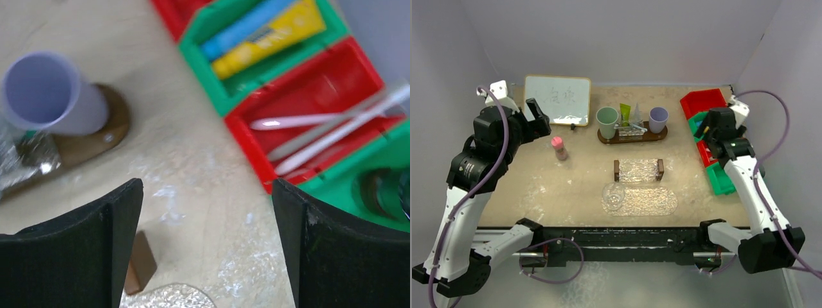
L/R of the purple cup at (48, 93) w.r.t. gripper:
left
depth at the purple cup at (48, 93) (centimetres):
29.1
